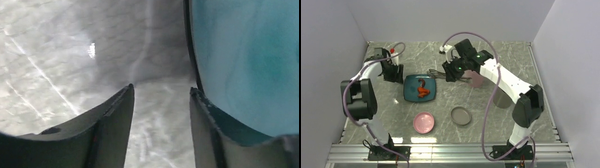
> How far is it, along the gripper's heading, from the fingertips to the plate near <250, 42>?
about 0.025 m
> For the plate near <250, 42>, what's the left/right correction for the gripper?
right: 0.059 m
